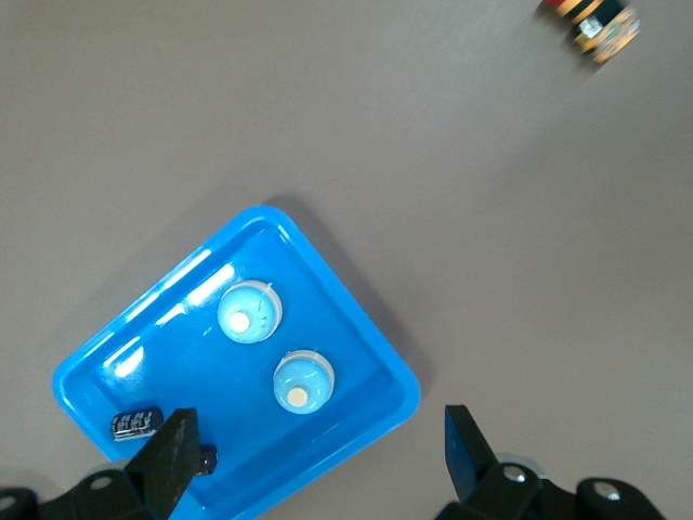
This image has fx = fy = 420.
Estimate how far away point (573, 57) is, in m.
0.376
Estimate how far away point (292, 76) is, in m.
0.400
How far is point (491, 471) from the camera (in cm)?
10.8
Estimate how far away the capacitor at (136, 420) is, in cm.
46.5
